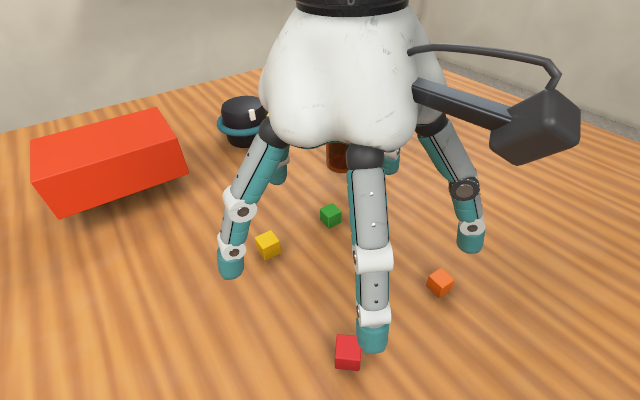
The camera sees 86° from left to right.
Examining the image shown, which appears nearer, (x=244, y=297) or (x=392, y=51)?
(x=392, y=51)

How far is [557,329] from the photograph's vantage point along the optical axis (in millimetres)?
438

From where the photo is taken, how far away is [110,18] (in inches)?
78.05

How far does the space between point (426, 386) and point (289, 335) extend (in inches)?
6.85

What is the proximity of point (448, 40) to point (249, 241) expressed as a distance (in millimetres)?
3208

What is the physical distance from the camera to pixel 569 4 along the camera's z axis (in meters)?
2.239

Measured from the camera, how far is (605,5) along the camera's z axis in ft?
6.858

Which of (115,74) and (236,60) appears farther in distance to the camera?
(236,60)

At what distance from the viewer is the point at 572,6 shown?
2.230 m

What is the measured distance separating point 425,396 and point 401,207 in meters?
0.316

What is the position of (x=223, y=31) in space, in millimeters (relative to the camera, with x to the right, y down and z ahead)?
(-666, -1163, 2357)

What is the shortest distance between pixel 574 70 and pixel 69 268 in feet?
9.809

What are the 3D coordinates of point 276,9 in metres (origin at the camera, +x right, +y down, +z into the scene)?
(-0.315, -1.380, 2.473)

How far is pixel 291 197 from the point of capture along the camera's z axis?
2.135 ft

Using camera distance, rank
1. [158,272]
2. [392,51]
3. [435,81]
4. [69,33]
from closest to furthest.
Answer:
[392,51], [435,81], [158,272], [69,33]

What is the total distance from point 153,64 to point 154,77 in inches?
3.29

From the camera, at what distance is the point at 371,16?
5.77 inches

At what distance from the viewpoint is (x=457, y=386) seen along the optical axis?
15.40 inches

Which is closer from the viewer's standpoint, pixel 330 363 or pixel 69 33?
pixel 330 363

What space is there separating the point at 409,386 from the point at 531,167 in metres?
0.530

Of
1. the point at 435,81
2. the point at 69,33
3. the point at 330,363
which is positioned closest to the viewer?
the point at 435,81

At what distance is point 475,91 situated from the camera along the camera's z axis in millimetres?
977

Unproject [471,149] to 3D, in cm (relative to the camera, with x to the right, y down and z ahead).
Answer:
(33.5, -11.2, 75.5)
